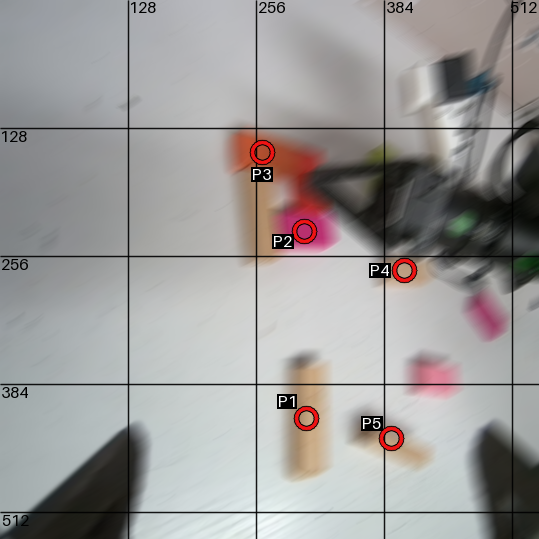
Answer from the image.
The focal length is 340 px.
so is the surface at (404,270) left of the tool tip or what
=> No
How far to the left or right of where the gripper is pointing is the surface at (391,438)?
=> Right: 3 inches
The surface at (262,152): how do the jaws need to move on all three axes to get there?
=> Left: 1 inch, up: 1 inch and forward: 9 inches
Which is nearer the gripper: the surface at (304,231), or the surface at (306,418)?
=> The surface at (306,418)
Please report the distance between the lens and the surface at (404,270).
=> 15 inches
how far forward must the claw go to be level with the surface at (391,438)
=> 5 inches
